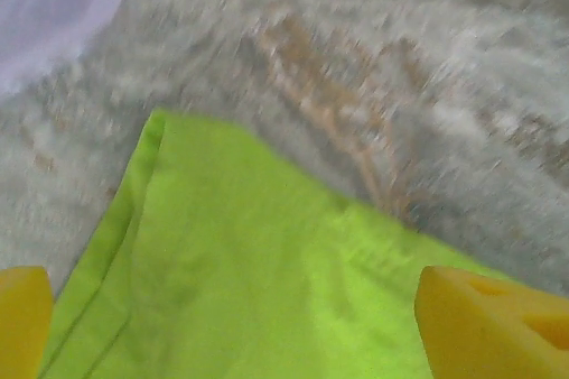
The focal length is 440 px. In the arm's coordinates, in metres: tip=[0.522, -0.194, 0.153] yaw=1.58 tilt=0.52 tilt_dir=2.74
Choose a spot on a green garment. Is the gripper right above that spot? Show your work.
Green garment: at (230, 276)
Spot straight below the gripper: (180, 208)
Offset right in the picture ≈ 0.022 m
Offset up in the picture ≈ -0.031 m
Picture right, in the arm's axes = (cos(yaw), sin(yaw)) = (cos(1.58), sin(1.58)) = (-0.009, 1.000)
Picture up, in the arm's axes = (-sin(yaw), cos(yaw)) = (-1.000, -0.009)
Move = offset right × picture right + offset up × picture up = 0.022 × (-0.009, 1.000) + (-0.031) × (-1.000, -0.009) = (0.031, 0.022) m
Goal = tip + move = (0.522, -0.194) + (0.031, 0.022) = (0.553, -0.172) m
Length of the move = √(0.031² + 0.022²) = 0.038 m
Lined up (within 0.02 m)? 0.038 ≥ 0.02, so no
